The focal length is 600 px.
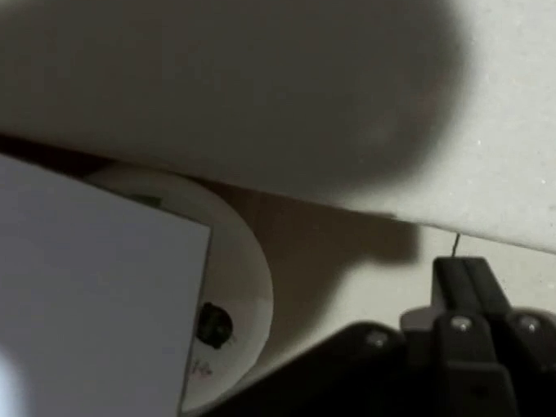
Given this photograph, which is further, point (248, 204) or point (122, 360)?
point (248, 204)

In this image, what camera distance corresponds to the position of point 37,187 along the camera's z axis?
24.5 cm

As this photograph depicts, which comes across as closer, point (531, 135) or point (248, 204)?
point (531, 135)

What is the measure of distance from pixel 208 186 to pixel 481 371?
0.258 meters

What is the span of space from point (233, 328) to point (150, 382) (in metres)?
0.083

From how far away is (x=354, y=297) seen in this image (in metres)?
0.356

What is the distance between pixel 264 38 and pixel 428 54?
0.067m

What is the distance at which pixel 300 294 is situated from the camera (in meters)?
0.359

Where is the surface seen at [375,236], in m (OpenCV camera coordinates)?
(0.057, 0.016, 0.347)

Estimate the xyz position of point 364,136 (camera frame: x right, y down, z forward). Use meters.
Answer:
(0.036, -0.030, 0.246)

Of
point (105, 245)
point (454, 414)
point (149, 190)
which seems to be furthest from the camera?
point (149, 190)

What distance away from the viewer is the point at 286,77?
0.245 meters

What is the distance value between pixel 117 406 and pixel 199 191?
10.8 cm

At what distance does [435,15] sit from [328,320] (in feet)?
0.633

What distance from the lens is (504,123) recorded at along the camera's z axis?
242 mm

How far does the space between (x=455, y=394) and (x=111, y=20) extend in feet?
0.681

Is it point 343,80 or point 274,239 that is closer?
point 343,80

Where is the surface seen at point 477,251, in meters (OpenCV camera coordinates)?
(0.117, 0.025, 0.341)

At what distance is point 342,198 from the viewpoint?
0.250 metres

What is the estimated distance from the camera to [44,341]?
0.258 metres

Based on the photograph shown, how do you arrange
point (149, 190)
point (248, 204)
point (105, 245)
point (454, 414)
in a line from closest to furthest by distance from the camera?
point (454, 414) → point (105, 245) → point (149, 190) → point (248, 204)

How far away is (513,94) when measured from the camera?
0.241 m

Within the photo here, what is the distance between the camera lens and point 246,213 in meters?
0.349
